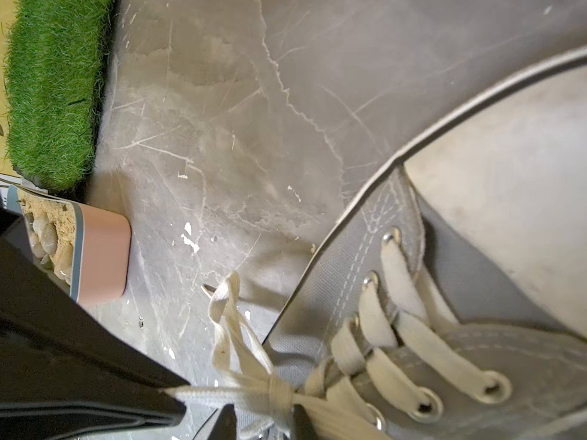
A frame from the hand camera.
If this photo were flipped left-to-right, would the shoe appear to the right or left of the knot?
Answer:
left
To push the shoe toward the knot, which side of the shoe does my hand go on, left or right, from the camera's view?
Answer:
right
